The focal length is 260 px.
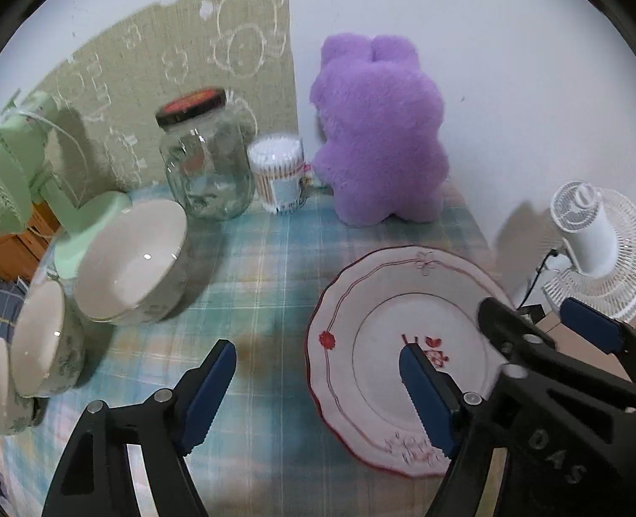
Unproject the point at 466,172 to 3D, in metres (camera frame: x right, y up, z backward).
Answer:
(0.246, 0.147, -0.364)

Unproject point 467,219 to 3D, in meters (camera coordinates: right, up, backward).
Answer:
(0.181, 0.050, -0.274)

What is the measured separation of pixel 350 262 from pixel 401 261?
0.052 metres

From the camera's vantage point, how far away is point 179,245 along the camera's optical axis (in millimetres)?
167

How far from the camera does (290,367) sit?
18.2cm

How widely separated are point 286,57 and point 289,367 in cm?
32.3

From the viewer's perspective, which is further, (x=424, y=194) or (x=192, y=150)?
(x=424, y=194)

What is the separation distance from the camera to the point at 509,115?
269 mm

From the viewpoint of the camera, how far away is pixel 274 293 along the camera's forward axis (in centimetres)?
22.2

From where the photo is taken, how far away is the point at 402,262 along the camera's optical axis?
20.3 cm

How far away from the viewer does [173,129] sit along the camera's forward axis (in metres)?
0.185

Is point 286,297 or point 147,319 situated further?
point 286,297

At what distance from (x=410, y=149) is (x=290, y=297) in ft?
0.560

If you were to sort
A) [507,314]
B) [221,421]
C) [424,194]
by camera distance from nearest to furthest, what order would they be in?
[507,314] < [221,421] < [424,194]

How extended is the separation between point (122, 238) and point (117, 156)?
0.220 meters

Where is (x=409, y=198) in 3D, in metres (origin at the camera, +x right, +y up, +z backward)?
(0.089, 0.058, -0.236)

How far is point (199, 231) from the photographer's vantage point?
274mm

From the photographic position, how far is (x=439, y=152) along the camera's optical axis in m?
0.220

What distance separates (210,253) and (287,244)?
0.267ft

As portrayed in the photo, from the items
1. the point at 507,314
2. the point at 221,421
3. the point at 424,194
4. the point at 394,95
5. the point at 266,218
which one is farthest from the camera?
the point at 266,218

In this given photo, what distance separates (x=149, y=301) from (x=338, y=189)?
0.634 feet

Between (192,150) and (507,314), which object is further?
(192,150)

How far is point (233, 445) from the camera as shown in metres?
0.143
